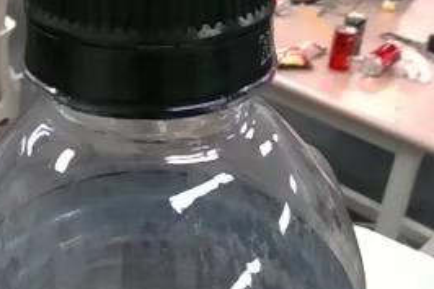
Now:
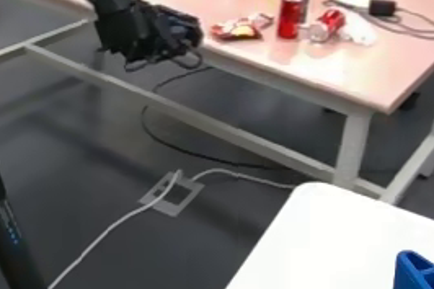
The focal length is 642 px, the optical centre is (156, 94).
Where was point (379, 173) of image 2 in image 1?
[430, 214]
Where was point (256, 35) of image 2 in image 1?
[307, 65]
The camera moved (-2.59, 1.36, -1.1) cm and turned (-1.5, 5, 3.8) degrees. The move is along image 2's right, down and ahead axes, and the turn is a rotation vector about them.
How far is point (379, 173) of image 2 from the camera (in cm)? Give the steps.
In image 1: (430, 214)
Lens distortion: small
With the camera's turn undone = (430, 214) rotated by (1.5, -5, -3.8) degrees = (371, 177)
Parallax in x = 371 − 379 = -8 px, too small to triangulate
Depth by eye ≈ 242.8 cm
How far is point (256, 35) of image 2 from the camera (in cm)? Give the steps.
In image 1: (307, 65)
Lens distortion: small
With the camera's turn undone = (307, 65) rotated by (1.5, -5, -3.8) degrees = (246, 41)
Parallax in x = 246 − 256 = -10 px
Pixels from centre = 246 − 156 = 90 px
Depth = (focal length × move right − pixels from centre × move ahead) / parallax = (642 × (-2.59) − 90 × (-1.1)) / (-10) = (-1662.78 − (-99)) / (-10) = -1563.78 / (-10) = 156.4 cm
